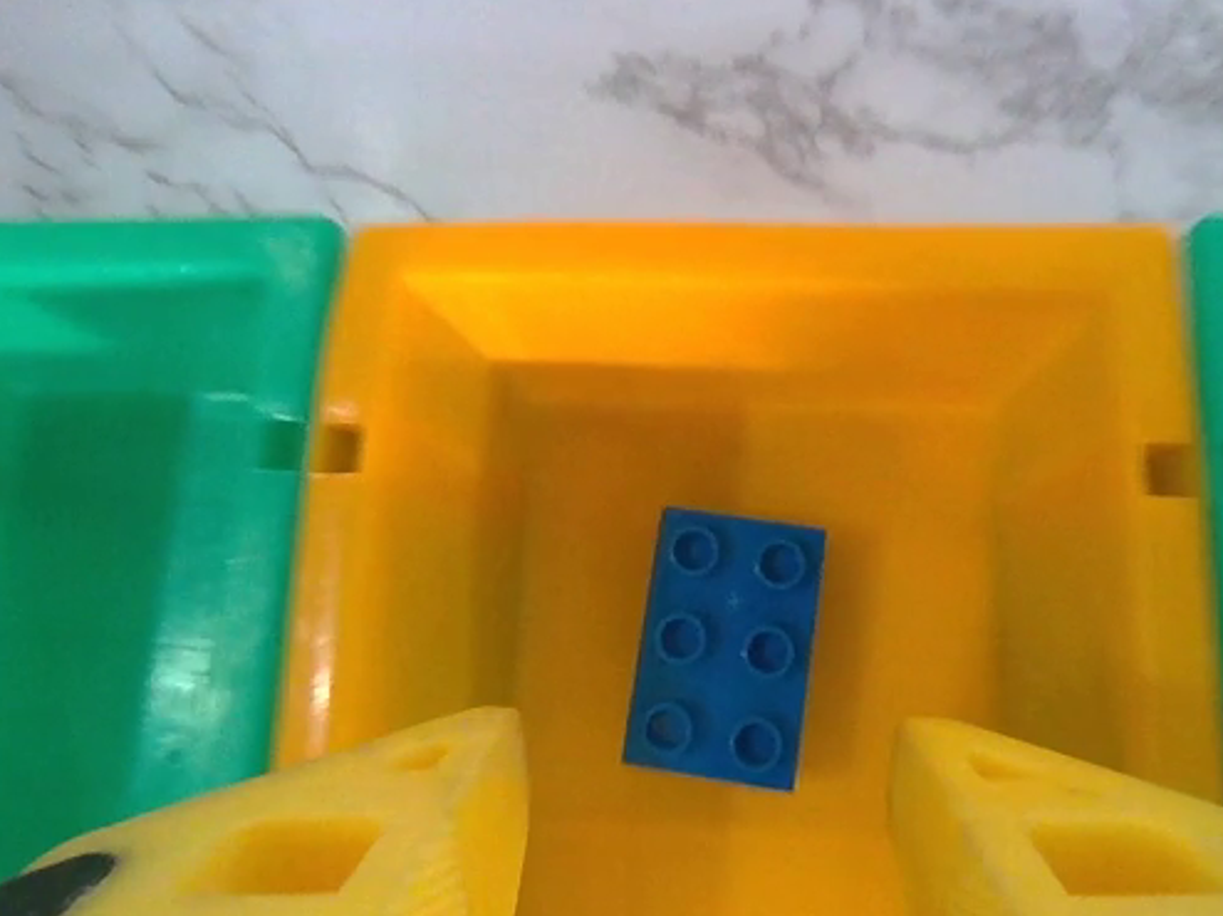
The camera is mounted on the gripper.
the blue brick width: 1.2 inches
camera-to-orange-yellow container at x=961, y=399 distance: 7.7 inches
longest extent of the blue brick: 1.8 inches
